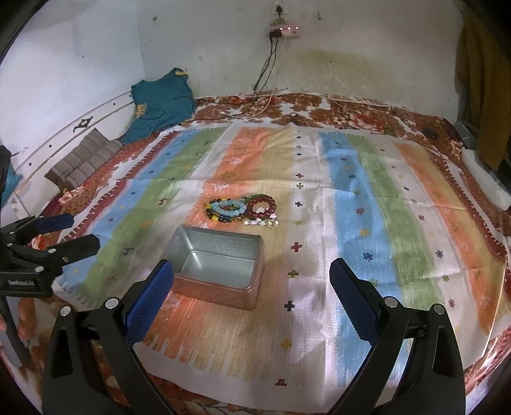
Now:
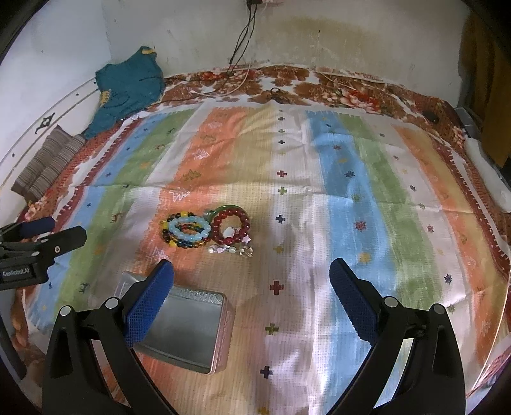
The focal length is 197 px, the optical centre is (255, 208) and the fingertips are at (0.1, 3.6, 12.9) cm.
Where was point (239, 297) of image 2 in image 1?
[267, 255]
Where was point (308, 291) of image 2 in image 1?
[321, 249]
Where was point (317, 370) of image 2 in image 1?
[331, 310]
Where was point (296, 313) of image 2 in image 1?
[312, 263]
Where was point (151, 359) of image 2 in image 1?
[189, 300]
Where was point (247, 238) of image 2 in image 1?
[273, 215]
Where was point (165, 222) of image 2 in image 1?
[208, 204]
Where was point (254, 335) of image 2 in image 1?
[279, 280]
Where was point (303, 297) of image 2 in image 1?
[317, 252]
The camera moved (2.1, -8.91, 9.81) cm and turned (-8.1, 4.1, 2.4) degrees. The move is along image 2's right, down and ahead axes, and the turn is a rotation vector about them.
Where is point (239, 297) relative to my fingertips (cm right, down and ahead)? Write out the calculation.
In image 1: (267, 255)
Lens distortion: too large to triangulate
Depth ≈ 24.7 cm
Right of the camera ≈ -2.2 cm
Down from the camera ≈ 12.0 cm
Offset = (right, down, depth) - fingertips = (-2.2, 12.0, 24.7) - (0.1, 3.6, 12.9) = (-2.3, 8.4, 11.8) cm
If I closed now, would that point be between the fingertips? no
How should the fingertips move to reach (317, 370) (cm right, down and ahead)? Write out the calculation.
In image 1: (331, 310)
Lens distortion: too large to triangulate
Depth ≈ 16.9 cm
Right of the camera ≈ 7.6 cm
Down from the camera ≈ 19.5 cm
Offset = (right, down, depth) - fingertips = (7.6, 19.5, 16.9) - (0.1, 3.6, 12.9) = (7.5, 15.9, 4.0) cm
If I closed now, would that point be between the fingertips? no
